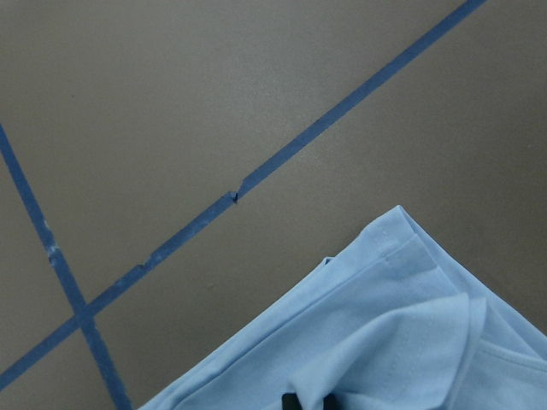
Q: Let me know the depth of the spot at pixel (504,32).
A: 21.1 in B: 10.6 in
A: B
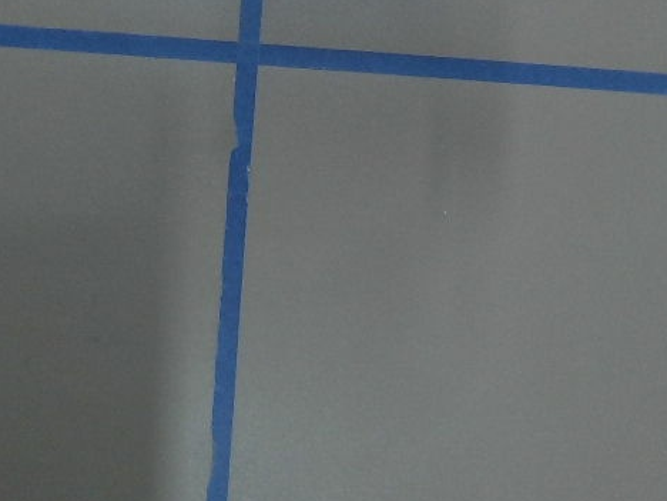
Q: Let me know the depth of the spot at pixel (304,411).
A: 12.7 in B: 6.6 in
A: A
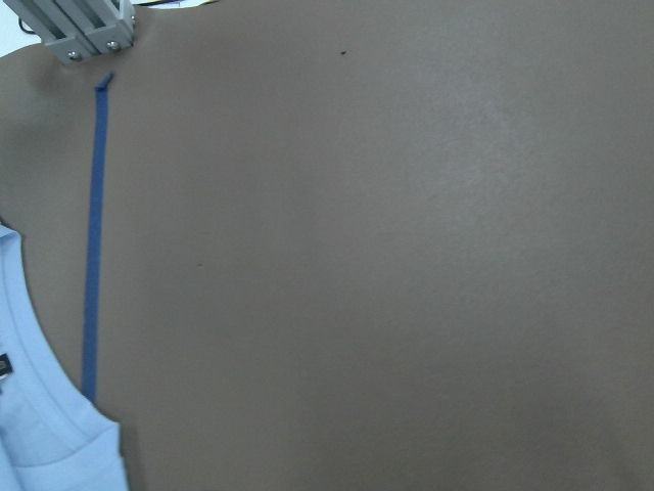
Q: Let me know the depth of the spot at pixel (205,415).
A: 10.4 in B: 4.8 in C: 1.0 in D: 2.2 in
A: A
